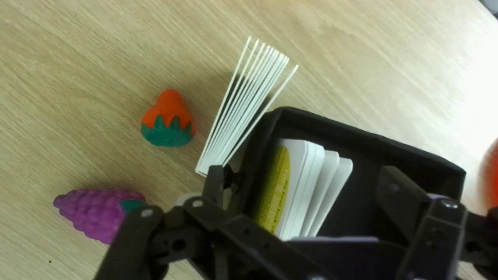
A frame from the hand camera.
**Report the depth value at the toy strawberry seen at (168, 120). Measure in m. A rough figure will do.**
Approximately 0.22 m.

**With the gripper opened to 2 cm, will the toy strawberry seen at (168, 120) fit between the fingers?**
No.

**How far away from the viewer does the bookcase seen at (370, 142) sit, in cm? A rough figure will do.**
Approximately 24 cm.

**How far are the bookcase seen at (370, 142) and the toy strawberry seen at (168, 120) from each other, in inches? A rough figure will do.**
Approximately 7 in.

